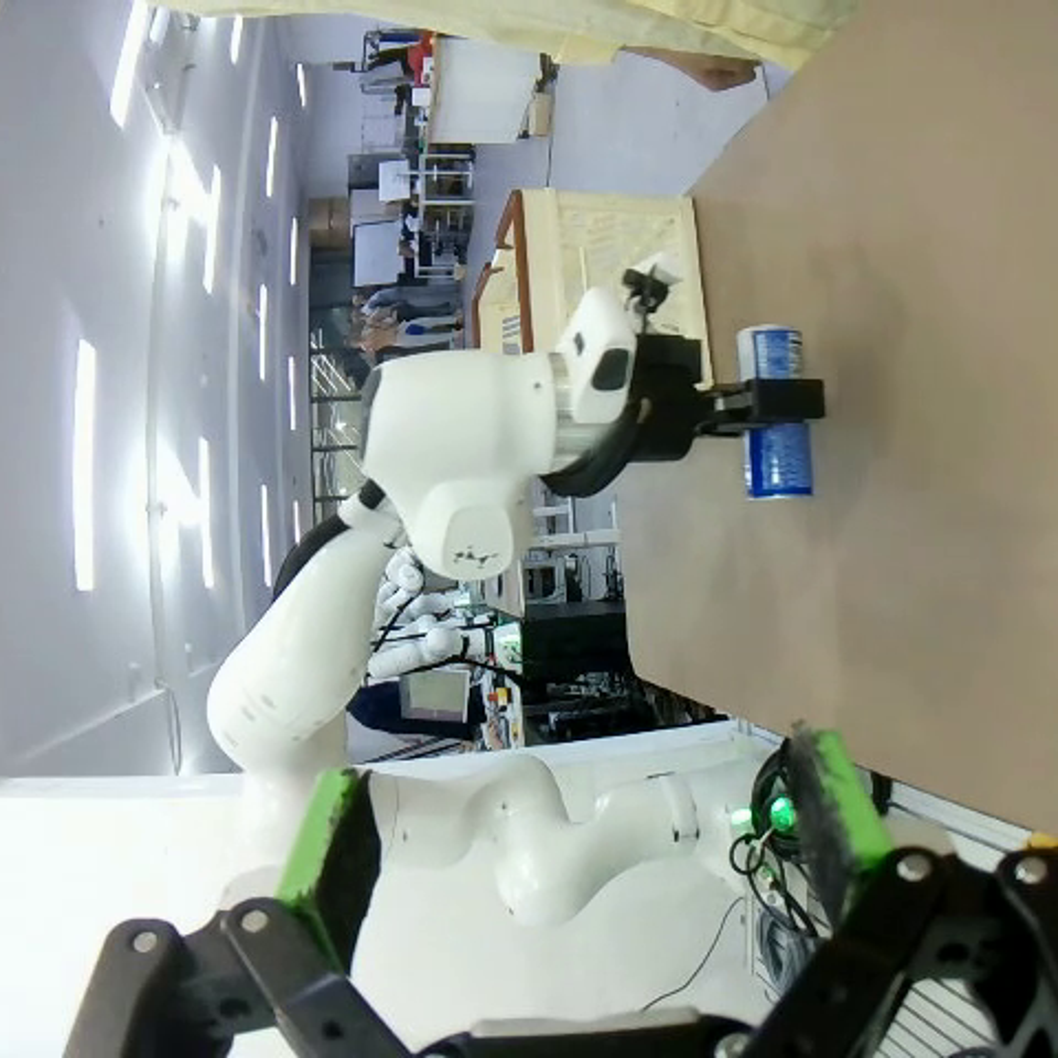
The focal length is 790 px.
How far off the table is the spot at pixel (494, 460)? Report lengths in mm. 283
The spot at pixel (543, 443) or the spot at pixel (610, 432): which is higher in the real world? spot at pixel (543, 443)
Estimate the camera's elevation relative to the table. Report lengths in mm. 363
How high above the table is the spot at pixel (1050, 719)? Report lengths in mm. 0
